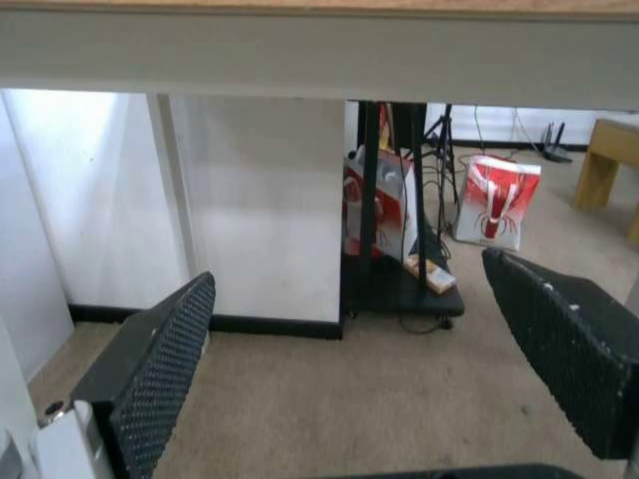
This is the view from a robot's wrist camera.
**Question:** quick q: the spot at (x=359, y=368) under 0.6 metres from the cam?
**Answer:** No

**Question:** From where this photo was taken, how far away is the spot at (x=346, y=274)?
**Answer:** Looking through the camera, the spot at (x=346, y=274) is about 1.193 metres away.

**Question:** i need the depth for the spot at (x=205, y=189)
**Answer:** Seen from the camera, the spot at (x=205, y=189) lies at a depth of 0.903 metres.

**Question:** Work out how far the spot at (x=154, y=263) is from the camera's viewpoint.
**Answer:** From the lens, the spot at (x=154, y=263) is about 1.004 metres away.

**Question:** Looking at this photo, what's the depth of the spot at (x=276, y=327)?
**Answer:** Relative to the camera, the spot at (x=276, y=327) sits at a depth of 1.057 metres.

